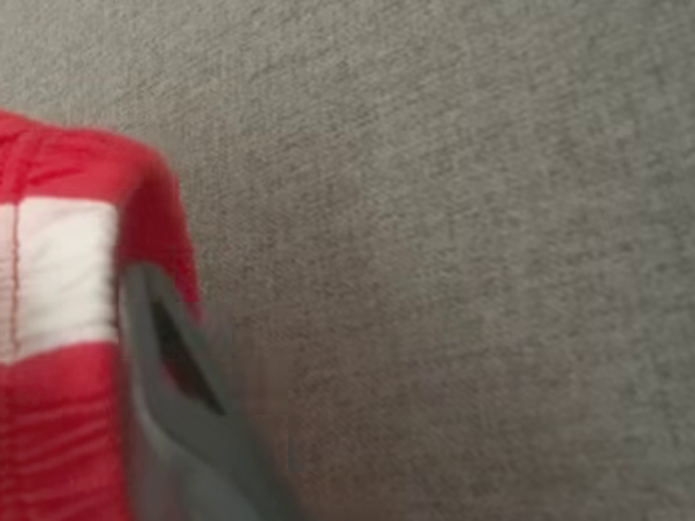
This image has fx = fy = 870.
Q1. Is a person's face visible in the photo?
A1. No, it is not.

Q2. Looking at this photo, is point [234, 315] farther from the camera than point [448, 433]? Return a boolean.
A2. True

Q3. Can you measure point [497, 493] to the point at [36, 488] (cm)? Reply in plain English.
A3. Around 5.9cm, point to point.

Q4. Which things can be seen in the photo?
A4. Red and white fabric, a dark grey gripper finger, and a grey woven surface.

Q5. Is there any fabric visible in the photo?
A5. Yes, there is.

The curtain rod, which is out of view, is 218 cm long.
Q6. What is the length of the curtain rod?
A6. The curtain rod is 218 cm long.

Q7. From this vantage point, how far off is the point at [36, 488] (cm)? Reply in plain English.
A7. 8.7cm or so.

